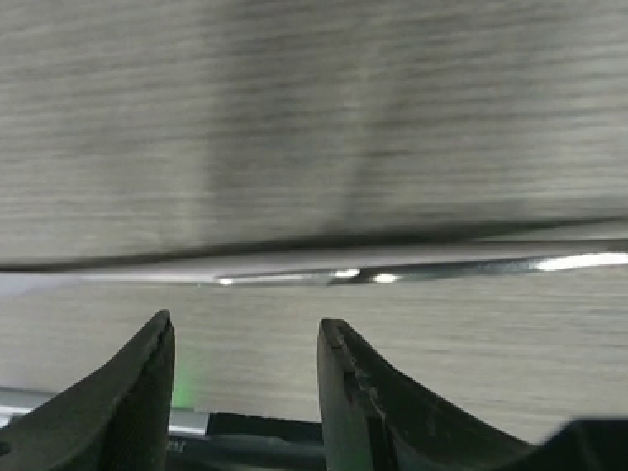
Q: how far away is pixel (x=263, y=152) from the camera in this shot
A: Around 0.121 metres.
Q: In this image, which is closer: pixel (x=440, y=288) or pixel (x=349, y=106)?
A: Pixel (x=349, y=106) is in front.
Q: Pixel (x=270, y=38) vs pixel (x=167, y=199), which is nearer the lens?
A: Pixel (x=270, y=38) sits closer.
Q: Relative to the camera, is pixel (x=5, y=461) nearer than pixel (x=384, y=149)? Write 1 for yes and 0 for no.
A: 1
